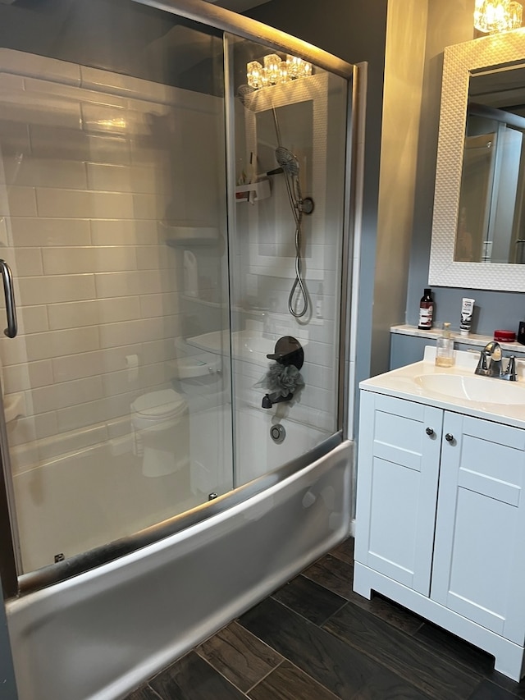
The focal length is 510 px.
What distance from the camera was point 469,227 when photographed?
6.79 ft

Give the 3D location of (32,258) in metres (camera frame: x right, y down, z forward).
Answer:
(-0.90, -0.36, 1.99)

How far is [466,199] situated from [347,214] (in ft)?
1.58

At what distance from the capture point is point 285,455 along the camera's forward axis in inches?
88.0

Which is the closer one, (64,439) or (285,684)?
(285,684)

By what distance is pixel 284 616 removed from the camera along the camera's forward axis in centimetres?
190

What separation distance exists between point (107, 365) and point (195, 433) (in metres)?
0.55

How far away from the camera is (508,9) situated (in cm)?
182

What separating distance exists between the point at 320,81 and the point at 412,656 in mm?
2201

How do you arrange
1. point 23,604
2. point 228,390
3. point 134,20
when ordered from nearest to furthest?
point 23,604 < point 134,20 < point 228,390

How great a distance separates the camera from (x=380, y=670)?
5.48 feet

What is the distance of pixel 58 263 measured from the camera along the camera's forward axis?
81.3 inches

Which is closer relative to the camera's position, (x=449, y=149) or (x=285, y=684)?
(x=285, y=684)

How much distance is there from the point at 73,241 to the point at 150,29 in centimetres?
95

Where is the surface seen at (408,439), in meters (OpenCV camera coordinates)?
(0.51, 0.31, 1.76)

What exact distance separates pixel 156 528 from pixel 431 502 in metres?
0.92

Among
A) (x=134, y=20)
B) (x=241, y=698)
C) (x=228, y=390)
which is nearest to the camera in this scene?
(x=241, y=698)

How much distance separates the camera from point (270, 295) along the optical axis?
8.00 feet

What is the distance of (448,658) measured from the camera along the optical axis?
171 cm

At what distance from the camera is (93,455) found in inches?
88.0

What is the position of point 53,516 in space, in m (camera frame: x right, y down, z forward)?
(-0.83, 0.66, 2.01)

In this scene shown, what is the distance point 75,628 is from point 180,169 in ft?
6.20

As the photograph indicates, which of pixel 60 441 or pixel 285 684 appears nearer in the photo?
pixel 285 684
